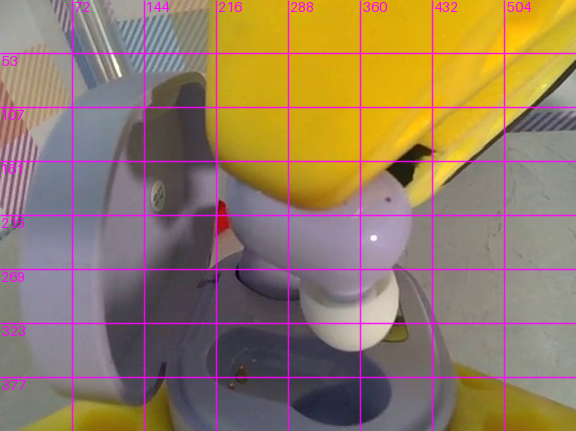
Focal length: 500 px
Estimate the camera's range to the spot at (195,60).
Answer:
Looking through the camera, the spot at (195,60) is about 72.9 centimetres away.
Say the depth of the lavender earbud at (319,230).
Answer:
The depth of the lavender earbud at (319,230) is 5.3 centimetres.
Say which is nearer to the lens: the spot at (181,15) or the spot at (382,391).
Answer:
Comparing how far the spot at (181,15) and the spot at (382,391) are from the camera, the nearer is the spot at (382,391).
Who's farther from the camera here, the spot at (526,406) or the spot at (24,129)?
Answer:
Between the spot at (526,406) and the spot at (24,129), the more distant from the lens is the spot at (24,129).
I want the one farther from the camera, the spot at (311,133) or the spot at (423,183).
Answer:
Ranking the spot at (311,133) and the spot at (423,183) by depth, the farther comes out as the spot at (423,183).
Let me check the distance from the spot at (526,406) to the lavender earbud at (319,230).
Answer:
A string stretched from the spot at (526,406) to the lavender earbud at (319,230) would measure 4.1 centimetres.
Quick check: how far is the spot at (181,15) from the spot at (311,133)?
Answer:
As the crow flies, the spot at (181,15) to the spot at (311,133) is 72.1 centimetres.
